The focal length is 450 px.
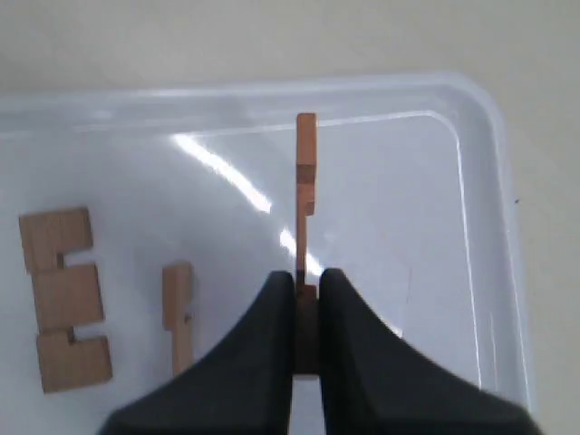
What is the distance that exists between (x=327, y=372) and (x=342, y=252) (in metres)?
0.104

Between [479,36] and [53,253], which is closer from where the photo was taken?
[53,253]

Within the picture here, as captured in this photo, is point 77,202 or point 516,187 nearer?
point 77,202

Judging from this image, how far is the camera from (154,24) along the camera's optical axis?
0.195 meters

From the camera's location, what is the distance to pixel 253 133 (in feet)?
0.641

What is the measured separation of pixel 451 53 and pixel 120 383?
20.4 centimetres

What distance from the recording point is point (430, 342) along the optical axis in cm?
20.0

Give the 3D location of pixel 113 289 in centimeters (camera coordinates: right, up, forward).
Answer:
(-7.2, -3.7, 18.4)

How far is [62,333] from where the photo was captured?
0.176m

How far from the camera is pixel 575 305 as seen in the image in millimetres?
211

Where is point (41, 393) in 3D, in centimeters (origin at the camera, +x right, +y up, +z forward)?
(-9.8, -7.7, 17.9)

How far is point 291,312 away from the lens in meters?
0.097

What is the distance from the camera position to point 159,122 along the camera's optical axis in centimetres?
19.0

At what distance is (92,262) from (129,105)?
0.066 metres

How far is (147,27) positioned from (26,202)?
8.9 centimetres

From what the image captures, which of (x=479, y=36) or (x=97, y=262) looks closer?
(x=97, y=262)

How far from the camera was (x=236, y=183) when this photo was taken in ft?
0.634

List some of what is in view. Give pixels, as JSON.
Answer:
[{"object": "held stick", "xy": [306, 171]}]
